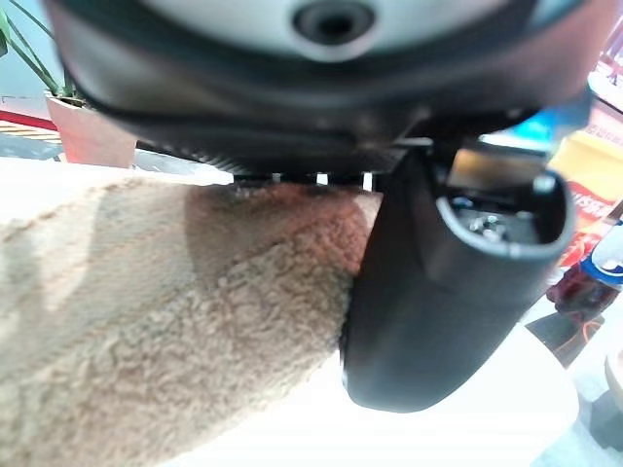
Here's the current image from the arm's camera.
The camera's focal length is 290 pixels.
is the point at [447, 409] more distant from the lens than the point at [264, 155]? Yes
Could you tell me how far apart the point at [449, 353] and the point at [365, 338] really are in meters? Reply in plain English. The distance is about 0.020 metres.
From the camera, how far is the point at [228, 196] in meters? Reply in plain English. Roughly 0.085 metres.
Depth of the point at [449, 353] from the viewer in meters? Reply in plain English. Estimated at 0.064 metres.
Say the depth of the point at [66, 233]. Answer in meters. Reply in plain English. Maybe 0.074 metres.
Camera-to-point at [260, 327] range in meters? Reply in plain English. The camera is 0.080 metres from the point at [260, 327].
